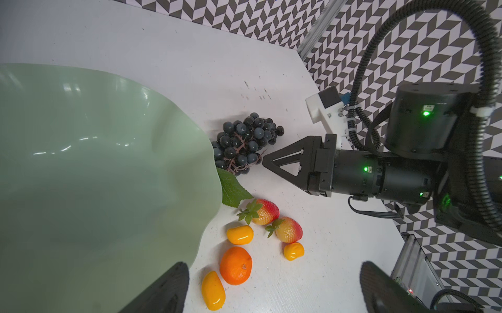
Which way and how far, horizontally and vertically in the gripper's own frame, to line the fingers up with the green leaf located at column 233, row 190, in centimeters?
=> left: 4.2 centimeters and down: 5.8 centimeters
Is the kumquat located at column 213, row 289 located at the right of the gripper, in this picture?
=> nope
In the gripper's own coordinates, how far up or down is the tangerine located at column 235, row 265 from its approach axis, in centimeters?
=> down: 11.0 centimeters
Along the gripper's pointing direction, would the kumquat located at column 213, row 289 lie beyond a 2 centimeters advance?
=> yep
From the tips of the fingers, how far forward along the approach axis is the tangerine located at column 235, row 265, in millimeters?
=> about 76 millimeters
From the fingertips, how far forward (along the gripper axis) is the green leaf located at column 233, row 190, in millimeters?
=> about 149 millimeters
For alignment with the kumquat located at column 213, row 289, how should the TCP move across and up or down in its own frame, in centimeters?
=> left: 5.7 centimeters and down: 12.2 centimeters
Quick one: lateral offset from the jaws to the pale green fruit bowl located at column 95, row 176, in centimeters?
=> left: 18.1 centimeters
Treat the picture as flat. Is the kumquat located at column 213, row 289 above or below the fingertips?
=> below
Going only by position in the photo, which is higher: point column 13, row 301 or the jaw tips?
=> the jaw tips
